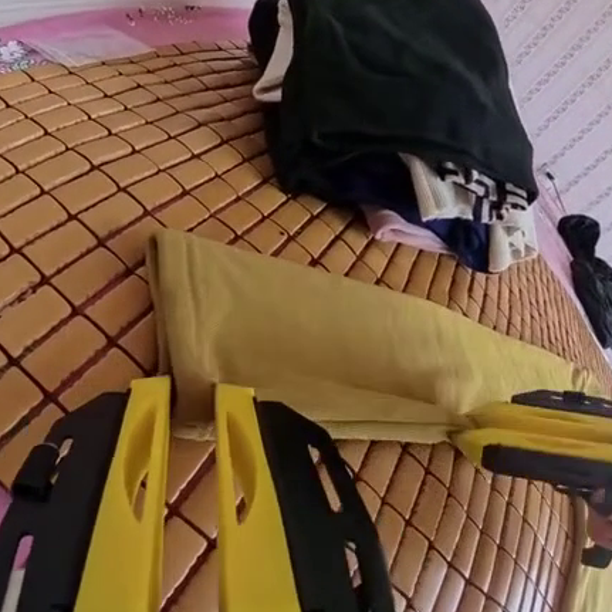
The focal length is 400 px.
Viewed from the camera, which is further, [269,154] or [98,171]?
[269,154]

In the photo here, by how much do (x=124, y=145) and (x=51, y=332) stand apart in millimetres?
189

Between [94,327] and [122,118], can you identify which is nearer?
[94,327]

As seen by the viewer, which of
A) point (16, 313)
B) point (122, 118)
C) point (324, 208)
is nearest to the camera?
point (16, 313)

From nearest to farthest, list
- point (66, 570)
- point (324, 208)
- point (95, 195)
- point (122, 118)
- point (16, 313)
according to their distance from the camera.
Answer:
point (66, 570) < point (16, 313) < point (95, 195) < point (122, 118) < point (324, 208)

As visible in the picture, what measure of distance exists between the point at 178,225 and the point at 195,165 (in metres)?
0.08

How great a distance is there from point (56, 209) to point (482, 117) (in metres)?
0.38

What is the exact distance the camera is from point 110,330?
207 millimetres

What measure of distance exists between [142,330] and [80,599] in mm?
184

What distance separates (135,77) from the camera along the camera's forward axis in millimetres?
383

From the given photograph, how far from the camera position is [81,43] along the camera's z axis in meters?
0.38

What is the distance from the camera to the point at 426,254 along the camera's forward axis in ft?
1.61

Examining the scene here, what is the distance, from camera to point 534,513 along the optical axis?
1.144ft

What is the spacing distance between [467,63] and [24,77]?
435 mm

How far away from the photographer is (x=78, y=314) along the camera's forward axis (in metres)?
0.20

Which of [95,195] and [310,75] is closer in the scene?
[95,195]

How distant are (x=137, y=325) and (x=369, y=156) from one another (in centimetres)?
26.9

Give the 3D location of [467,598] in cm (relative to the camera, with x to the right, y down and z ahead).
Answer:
(14.0, 21.3, 25.0)

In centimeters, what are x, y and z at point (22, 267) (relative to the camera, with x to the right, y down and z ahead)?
(-16.2, -2.9, 19.5)

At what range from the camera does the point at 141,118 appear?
0.34 metres

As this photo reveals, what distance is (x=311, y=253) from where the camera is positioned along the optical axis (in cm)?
35.1

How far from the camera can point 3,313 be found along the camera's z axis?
0.17m

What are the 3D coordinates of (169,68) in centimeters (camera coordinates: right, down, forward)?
(-14.6, -29.6, 43.3)
